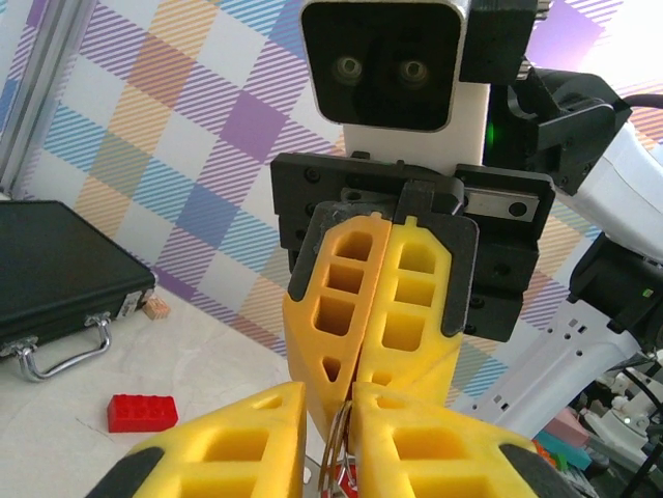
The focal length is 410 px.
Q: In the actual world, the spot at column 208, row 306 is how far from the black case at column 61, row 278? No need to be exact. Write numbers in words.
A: thirty-three centimetres
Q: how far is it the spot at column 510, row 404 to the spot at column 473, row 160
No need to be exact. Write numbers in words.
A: thirty-six centimetres
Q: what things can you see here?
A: there's a case with a handle, a studded brick, a little wooden-looking block, yellow and orange gripper fingers, a robot arm, some thin metal loops and a checkered patterned backdrop.
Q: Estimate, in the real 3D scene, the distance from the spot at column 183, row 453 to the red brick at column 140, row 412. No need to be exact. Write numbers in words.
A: forty centimetres
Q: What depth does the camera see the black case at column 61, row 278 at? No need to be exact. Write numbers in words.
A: forty-five centimetres
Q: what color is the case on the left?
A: the case is black.
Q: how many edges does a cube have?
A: a cube has 12 edges.
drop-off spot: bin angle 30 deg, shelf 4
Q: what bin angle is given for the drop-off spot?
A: 30 deg
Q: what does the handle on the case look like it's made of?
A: it looks like shiny metal.
